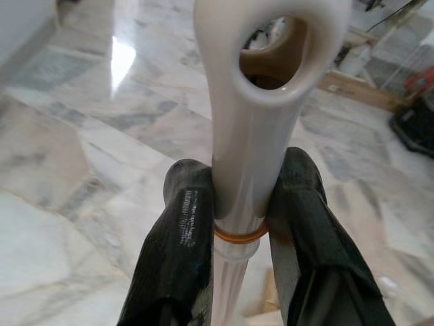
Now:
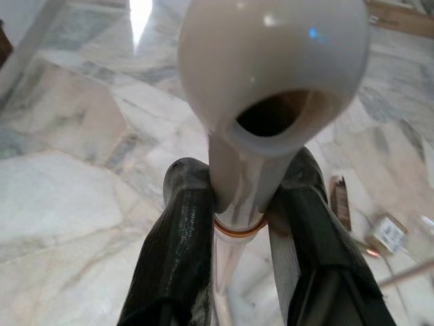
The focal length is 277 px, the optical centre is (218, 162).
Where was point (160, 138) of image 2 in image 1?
[123, 185]
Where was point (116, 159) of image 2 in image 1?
[72, 205]
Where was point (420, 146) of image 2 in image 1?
[377, 205]
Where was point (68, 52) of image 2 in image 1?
[38, 92]
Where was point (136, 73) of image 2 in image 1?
[107, 117]
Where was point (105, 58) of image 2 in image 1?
[76, 101]
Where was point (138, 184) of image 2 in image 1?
[94, 233]
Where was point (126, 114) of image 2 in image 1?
[90, 158]
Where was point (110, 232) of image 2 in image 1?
[53, 288]
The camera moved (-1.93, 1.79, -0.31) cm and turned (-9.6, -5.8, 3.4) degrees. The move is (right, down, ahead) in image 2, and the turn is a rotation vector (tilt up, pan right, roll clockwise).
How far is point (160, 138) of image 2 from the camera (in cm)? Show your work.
In image 1: (123, 185)
Lens distortion: small
Corrected for the turn = (123, 185) rotated by (9.6, 5.8, -3.4) degrees = (154, 143)
Disparity in x = 154 - 160 = -6 px, too small to triangulate
Depth ≈ 92.1 cm
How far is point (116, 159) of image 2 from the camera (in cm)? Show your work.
In image 1: (72, 205)
Lens distortion: small
Corrected for the turn = (72, 205) rotated by (9.6, 5.8, -3.4) degrees = (109, 165)
Disparity in x = 109 - 116 = -7 px, too small to triangulate
Depth ≈ 86.3 cm
